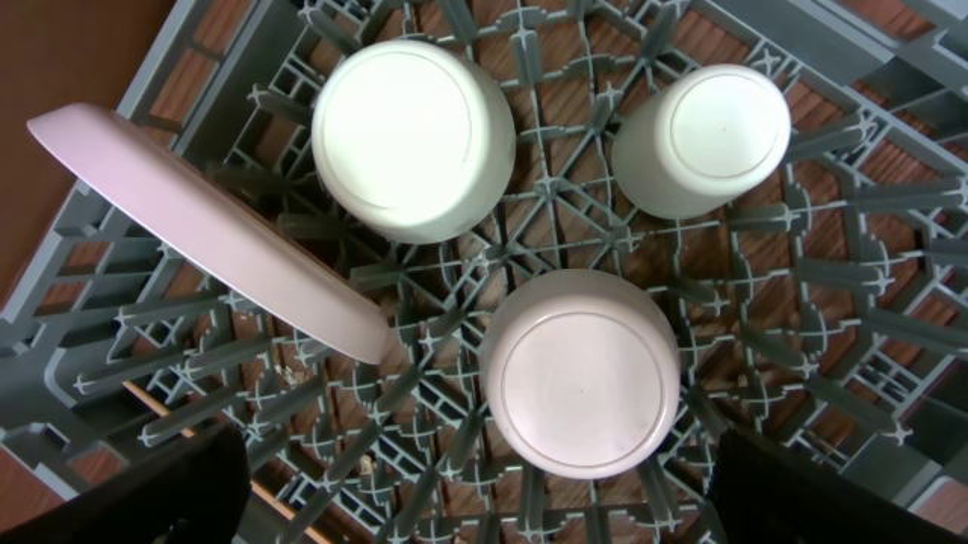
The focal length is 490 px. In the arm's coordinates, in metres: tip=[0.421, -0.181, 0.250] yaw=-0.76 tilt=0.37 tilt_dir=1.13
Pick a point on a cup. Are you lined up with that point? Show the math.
Cup: at (704, 138)
Where the gripper would land: (520, 312)
Gap right in the picture ≈ 0.081 m
Gap up in the picture ≈ 0.084 m
Picture right, in the arm's axes = (cos(yaw), sin(yaw)) = (cos(-0.76), sin(-0.76)) = (0.725, -0.689)
Picture up, in the arm's axes = (-sin(yaw), cos(yaw)) = (0.689, 0.725)
Move = gap right · picture right + gap up · picture up = 0.081 · (0.725, -0.689) + 0.084 · (0.689, 0.725) = (0.117, 0.005) m
Target = tip + move = (0.421, -0.181) + (0.117, 0.005) = (0.538, -0.176) m
Distance to move = √(0.117² + 0.005²) = 0.117 m
Lined up (within 0.02 m)? 0.117 ≥ 0.02, so no
